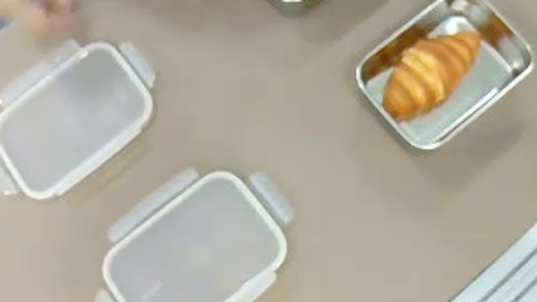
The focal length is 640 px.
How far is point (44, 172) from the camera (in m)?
0.705
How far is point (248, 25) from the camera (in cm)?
75.1
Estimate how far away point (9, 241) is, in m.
0.694
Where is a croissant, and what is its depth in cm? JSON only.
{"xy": [432, 67], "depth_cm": 68.1}
